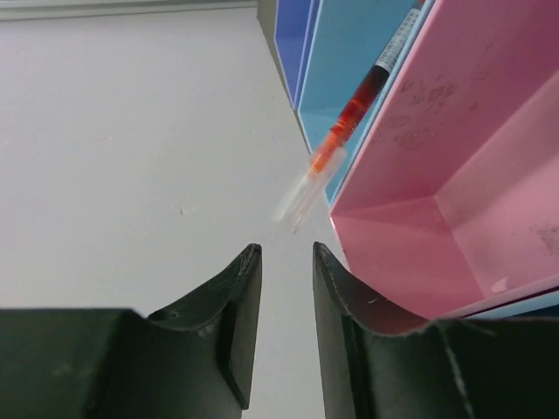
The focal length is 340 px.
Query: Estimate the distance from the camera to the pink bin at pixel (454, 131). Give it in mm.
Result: About 146 millimetres.
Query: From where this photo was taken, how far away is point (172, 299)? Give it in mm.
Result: About 356 millimetres.
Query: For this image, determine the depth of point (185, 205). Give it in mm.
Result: About 414 millimetres.
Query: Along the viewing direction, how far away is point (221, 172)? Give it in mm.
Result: About 443 millimetres.
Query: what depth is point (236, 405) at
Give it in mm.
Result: About 83 millimetres.
